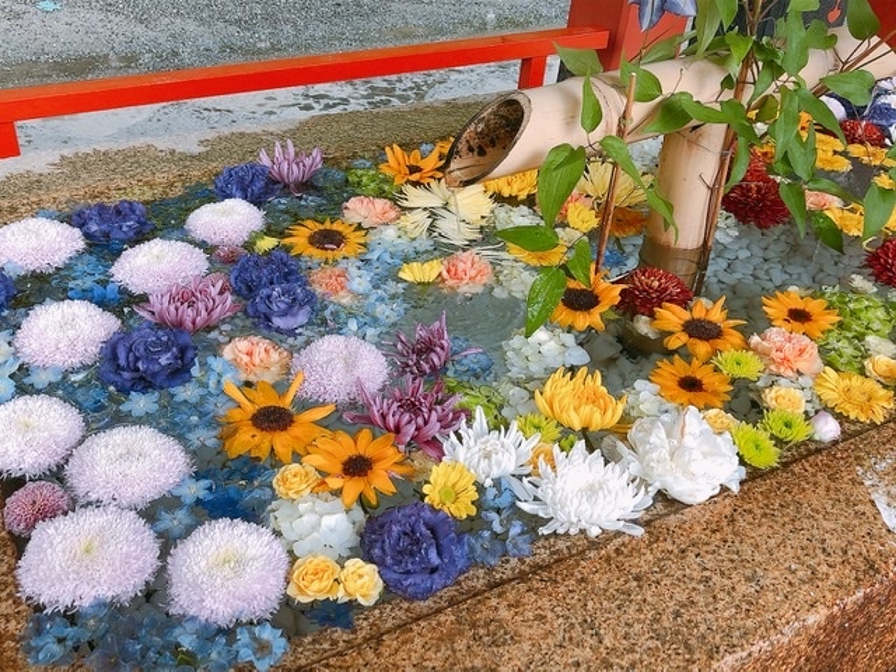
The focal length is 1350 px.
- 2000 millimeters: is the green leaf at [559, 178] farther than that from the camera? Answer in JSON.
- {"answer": false}
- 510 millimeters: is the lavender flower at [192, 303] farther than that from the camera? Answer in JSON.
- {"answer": true}
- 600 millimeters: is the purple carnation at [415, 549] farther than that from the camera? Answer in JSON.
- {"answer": true}
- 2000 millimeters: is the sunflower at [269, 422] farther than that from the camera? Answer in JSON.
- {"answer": false}
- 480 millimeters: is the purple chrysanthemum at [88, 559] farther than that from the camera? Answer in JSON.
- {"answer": true}
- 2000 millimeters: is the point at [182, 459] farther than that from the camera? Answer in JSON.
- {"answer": false}
